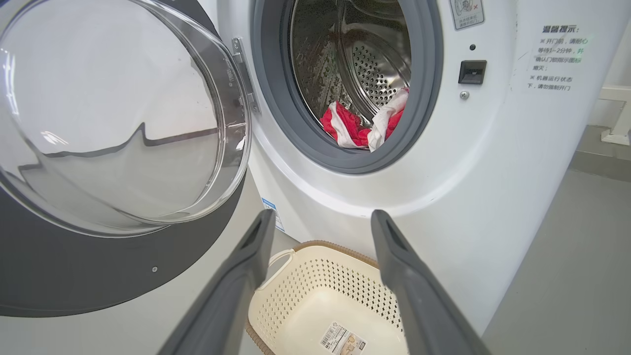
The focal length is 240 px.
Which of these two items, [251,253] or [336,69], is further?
[336,69]

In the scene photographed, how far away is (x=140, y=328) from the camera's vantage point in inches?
22.63

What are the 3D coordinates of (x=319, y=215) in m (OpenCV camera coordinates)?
(0.009, 0.086, 0.541)

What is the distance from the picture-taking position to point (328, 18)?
569 mm

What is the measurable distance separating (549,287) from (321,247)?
0.489 m

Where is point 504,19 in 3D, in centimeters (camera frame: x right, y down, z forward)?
(15.7, -13.2, 19.4)

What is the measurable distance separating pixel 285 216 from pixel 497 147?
0.530 meters

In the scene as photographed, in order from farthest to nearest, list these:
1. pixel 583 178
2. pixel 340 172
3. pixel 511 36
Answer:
pixel 583 178
pixel 340 172
pixel 511 36

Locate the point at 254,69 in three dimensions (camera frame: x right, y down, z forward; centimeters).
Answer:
(-12.2, -21.4, 47.5)

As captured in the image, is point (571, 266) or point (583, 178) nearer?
point (571, 266)

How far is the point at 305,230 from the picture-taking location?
2.070 ft

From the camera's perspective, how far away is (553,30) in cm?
17.0

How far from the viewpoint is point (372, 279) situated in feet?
1.545

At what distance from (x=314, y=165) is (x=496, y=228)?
1.043ft

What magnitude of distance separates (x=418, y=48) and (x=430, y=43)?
0.013 meters

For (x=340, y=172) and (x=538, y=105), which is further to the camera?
(x=340, y=172)

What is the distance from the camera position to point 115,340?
537 millimetres

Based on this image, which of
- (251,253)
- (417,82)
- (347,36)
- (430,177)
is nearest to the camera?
(251,253)

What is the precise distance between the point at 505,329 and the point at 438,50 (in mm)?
521

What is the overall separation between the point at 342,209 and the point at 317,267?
0.173 metres

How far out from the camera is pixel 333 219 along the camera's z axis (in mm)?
511

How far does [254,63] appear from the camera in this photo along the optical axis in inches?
18.03

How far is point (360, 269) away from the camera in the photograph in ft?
1.597
